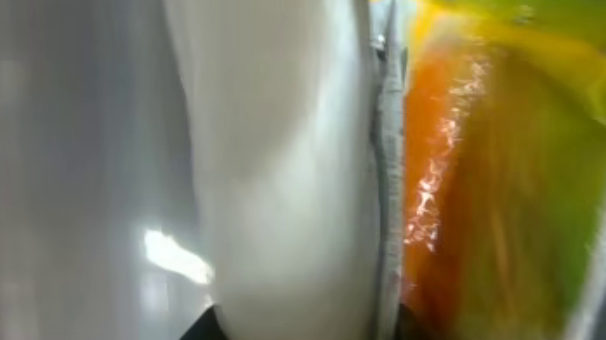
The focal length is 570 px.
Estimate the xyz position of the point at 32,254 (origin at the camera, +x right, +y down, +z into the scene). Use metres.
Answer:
(-0.129, 0.040, 0.269)

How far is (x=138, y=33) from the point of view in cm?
22.4

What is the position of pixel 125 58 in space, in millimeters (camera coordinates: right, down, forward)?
(-72, -46, 228)

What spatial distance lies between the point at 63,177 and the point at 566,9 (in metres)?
0.21

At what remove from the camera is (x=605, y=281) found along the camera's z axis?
17.8cm

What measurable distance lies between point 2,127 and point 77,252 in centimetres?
7.0

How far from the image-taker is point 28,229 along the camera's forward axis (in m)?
0.27

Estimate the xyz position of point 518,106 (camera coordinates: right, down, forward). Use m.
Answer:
(0.062, -0.018, 0.161)

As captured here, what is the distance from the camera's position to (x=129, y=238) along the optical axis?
0.24 m

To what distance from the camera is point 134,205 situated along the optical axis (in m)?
0.24

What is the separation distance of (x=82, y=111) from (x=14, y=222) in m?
0.07

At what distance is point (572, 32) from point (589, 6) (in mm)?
10

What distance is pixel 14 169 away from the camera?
26.4 cm

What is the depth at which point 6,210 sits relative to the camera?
0.888 ft

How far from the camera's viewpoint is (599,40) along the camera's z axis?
0.16 m

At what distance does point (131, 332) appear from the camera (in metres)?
0.25
